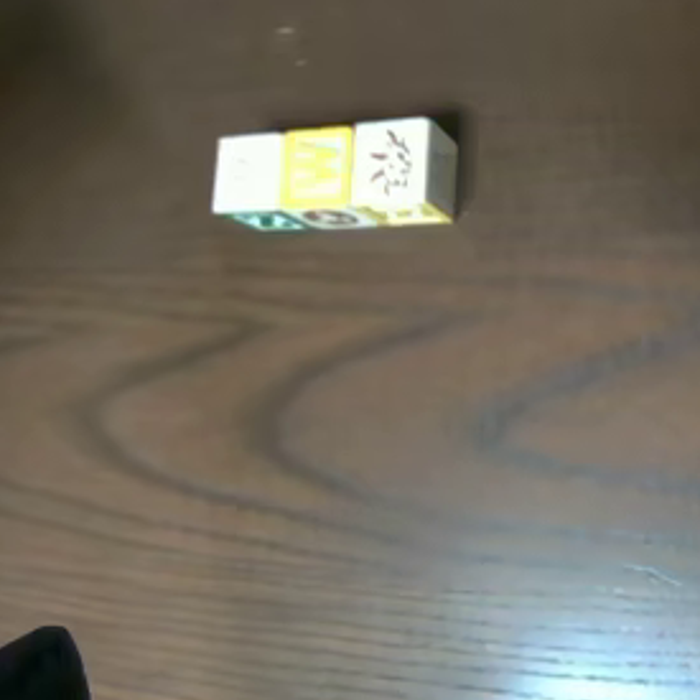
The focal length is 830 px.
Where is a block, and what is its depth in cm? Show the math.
Location: (408, 156)
Edge pixels: (404, 120), (404, 222)
Span in the image = 222 - 120 = 102 px
True span ≈ 3.5 cm
Depth = focal length · true span / span in the image = 830 · 3.5 / 102 = 28.5 cm
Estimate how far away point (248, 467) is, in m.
0.340
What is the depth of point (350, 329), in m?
0.327
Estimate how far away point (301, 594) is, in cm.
32.7
